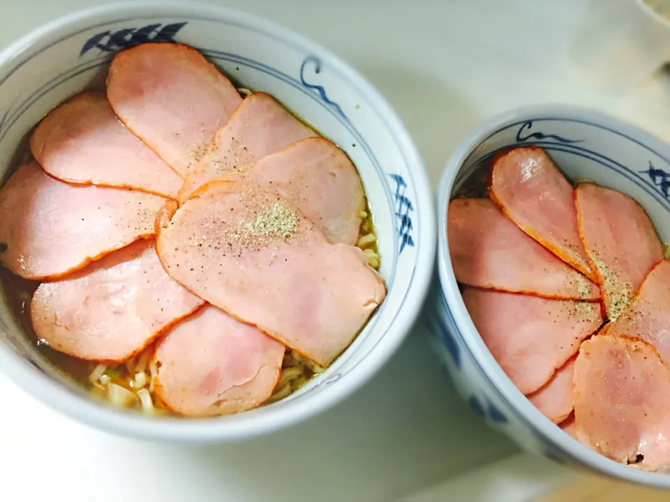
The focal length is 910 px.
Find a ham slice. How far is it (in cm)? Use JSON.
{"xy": [269, 269], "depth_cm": 36.6}
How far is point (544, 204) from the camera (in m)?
0.40
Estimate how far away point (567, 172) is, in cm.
42.2
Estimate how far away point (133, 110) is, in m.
0.39
